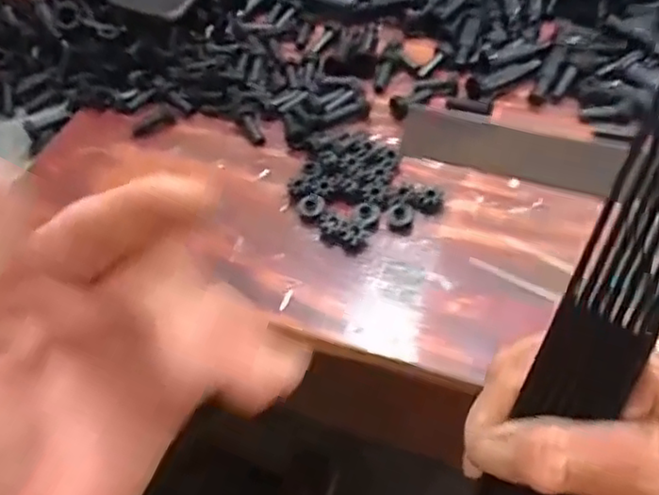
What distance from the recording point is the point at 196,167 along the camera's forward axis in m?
0.524

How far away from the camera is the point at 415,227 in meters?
0.459

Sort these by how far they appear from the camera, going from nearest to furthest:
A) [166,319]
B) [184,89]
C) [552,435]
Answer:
[166,319]
[552,435]
[184,89]

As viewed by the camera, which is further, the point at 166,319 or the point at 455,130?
the point at 455,130

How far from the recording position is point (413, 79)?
1.848 ft

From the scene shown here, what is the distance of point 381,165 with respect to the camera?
0.486 m

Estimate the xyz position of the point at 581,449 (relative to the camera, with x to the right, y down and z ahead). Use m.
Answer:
(0.081, 0.065, 0.209)

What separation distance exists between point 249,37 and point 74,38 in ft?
0.531

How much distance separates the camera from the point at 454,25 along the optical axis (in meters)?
0.591

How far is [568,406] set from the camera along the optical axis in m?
0.219

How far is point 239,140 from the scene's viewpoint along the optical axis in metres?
0.542

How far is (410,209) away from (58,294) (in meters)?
0.307

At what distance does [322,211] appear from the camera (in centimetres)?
46.8

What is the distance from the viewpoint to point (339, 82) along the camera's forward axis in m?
0.554

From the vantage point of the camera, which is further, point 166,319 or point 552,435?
point 552,435

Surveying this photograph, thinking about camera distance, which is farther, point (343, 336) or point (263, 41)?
point (263, 41)

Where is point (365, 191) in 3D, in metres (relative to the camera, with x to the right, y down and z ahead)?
(0.026, -0.041, 0.473)

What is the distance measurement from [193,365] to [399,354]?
25.6 cm

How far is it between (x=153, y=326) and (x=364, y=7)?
20.82 inches

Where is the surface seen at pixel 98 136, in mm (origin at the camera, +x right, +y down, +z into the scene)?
(-201, -97, 568)

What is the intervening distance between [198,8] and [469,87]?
268 millimetres

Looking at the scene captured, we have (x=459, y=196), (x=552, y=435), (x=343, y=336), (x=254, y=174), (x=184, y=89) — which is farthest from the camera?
(x=184, y=89)

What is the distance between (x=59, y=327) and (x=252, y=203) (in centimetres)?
30.0
